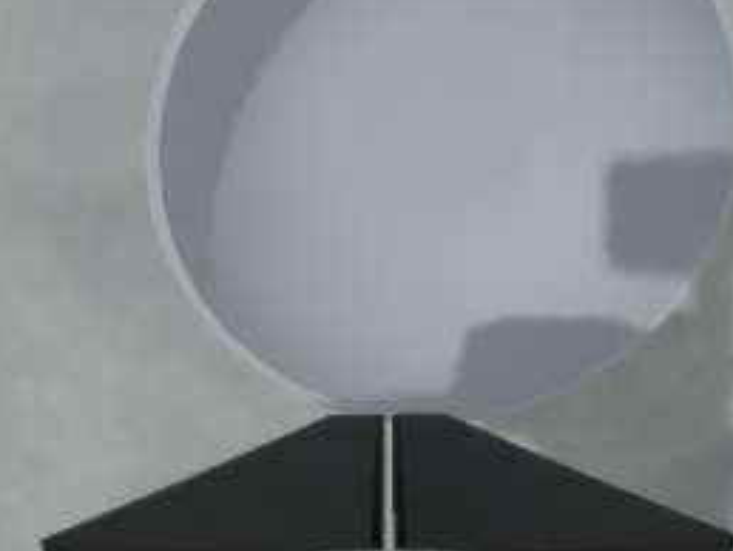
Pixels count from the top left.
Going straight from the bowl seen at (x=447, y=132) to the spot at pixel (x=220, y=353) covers 3.9 in.
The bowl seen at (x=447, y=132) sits 9.2 in from the camera.
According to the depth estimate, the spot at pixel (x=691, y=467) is 12.3 in from the camera.
